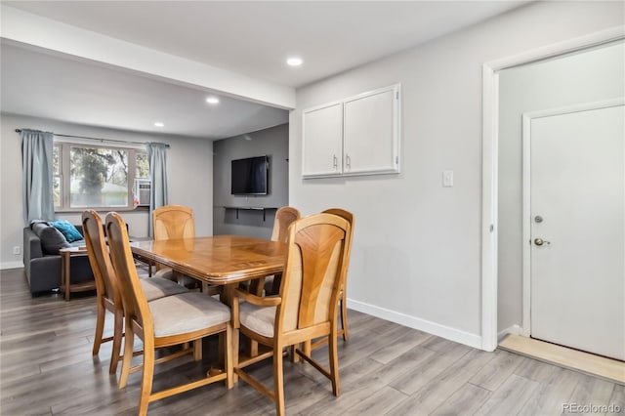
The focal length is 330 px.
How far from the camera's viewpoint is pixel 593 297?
2494mm

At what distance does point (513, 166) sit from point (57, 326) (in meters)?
4.17

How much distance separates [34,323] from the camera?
293cm

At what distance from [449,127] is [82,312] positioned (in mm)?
3821

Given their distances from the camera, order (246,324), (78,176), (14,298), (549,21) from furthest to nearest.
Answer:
(78,176)
(14,298)
(549,21)
(246,324)

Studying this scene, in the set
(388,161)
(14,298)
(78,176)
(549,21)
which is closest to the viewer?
(549,21)

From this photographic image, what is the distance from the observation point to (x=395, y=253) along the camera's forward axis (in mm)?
3061

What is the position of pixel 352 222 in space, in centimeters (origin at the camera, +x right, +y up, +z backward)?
(27, -10, -223)

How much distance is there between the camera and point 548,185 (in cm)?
271

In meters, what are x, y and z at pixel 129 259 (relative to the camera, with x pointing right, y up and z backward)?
(-0.89, -0.25, -1.60)

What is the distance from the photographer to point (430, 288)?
280cm

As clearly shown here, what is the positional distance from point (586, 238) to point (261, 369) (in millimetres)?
2579

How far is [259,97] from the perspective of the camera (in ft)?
12.2

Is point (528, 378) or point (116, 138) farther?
point (116, 138)

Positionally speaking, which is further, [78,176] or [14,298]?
[78,176]

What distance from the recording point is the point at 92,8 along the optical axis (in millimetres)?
2301

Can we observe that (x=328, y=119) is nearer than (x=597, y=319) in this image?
No

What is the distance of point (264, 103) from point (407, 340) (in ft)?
9.35

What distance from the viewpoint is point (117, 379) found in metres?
2.01

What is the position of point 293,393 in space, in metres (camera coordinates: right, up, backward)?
(-0.11, -1.05, -1.88)

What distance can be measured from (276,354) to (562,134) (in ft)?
8.88

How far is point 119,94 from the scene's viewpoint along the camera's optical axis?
417cm

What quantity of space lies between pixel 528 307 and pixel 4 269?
23.1 ft
